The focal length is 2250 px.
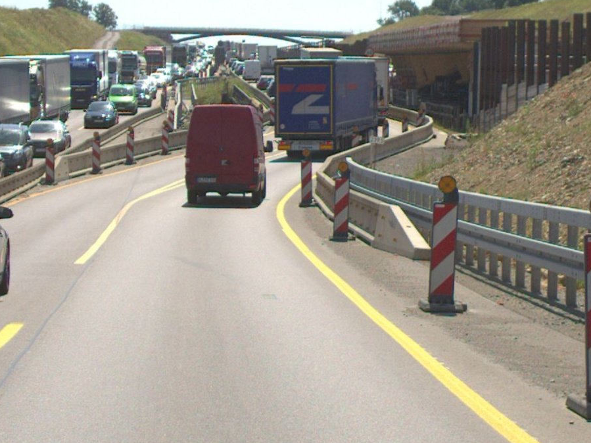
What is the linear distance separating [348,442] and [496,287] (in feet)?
55.9

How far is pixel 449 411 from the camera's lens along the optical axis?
15226 millimetres

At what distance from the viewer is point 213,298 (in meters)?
27.0

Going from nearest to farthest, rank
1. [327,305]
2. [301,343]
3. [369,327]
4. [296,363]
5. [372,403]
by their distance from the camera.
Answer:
[372,403] < [296,363] < [301,343] < [369,327] < [327,305]

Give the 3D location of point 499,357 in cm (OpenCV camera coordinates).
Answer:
(175, 117, 1941)

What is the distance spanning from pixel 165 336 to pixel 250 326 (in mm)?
1883

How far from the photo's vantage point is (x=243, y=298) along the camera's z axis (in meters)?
27.2

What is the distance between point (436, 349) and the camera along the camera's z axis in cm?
1999

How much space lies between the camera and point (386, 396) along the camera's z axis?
53.2ft

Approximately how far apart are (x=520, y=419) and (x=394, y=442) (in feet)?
5.12

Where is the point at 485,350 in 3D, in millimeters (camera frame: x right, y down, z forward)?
(1708, 1156, 20328)

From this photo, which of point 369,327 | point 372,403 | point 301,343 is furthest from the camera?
point 369,327

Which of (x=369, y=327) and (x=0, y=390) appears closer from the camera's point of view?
(x=0, y=390)

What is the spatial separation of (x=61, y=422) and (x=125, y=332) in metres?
7.58

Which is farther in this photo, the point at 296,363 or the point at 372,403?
the point at 296,363

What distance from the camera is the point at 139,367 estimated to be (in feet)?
59.3

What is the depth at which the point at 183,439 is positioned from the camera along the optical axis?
13469mm

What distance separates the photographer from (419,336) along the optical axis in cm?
2156

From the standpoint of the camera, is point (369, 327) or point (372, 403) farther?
point (369, 327)

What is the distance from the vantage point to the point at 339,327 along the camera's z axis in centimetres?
2293

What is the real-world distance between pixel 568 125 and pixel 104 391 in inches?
1890

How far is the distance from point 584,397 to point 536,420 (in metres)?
1.64

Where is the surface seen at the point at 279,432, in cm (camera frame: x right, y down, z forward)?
(-10, 130, 1394)
